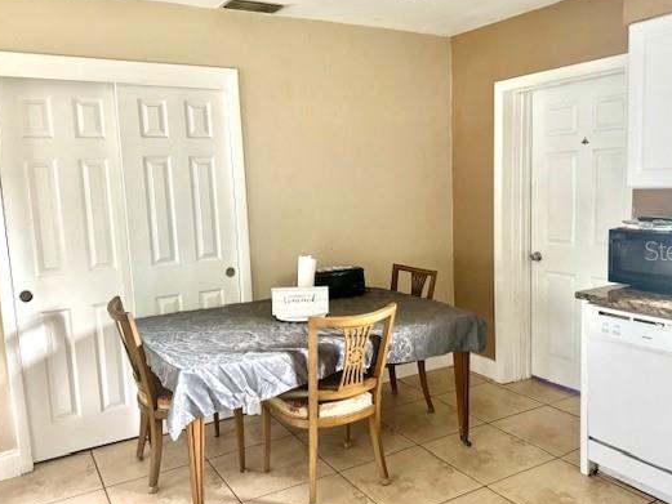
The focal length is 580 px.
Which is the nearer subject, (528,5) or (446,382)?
(528,5)

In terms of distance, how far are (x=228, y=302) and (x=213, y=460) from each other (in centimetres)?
92

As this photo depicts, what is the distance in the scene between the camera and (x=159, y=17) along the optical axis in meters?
3.17

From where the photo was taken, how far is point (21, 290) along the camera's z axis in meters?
2.99

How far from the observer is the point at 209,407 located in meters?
2.32

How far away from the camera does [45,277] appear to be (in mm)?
3047

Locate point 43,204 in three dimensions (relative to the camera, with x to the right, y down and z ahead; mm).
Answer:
(-1496, -244, 3015)

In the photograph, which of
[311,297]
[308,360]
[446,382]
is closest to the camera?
[308,360]

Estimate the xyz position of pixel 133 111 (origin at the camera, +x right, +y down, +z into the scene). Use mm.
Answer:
(-1095, -761, 3175)

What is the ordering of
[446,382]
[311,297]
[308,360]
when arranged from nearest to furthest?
1. [308,360]
2. [311,297]
3. [446,382]

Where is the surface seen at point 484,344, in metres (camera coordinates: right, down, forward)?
(0.78, 0.49, 3.04)

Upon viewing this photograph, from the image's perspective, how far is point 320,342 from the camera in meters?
2.56

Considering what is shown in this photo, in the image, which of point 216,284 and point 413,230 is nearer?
point 216,284

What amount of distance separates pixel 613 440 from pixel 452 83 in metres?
2.65

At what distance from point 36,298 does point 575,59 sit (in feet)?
10.5

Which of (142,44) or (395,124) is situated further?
(395,124)

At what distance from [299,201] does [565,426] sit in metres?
2.06

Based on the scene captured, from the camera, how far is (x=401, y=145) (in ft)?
13.2

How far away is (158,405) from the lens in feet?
8.65

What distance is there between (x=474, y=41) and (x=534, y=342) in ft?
6.93

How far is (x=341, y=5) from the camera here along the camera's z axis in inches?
132

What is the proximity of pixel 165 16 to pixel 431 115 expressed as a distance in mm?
1884

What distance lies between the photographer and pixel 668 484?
2342 millimetres
